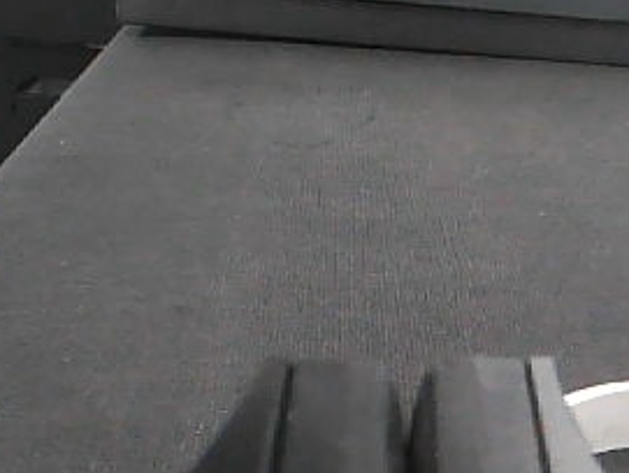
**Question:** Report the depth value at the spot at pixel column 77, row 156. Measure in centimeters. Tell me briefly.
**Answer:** Around 68.1 cm.

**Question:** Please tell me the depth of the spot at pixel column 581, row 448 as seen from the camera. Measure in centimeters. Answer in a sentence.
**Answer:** It's 9.6 cm away.

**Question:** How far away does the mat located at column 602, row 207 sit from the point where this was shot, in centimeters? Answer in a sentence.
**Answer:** That's 65.4 cm.

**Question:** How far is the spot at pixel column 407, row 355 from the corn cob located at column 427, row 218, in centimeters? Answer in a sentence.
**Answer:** I don't see the corn cob anywhere in the frame.

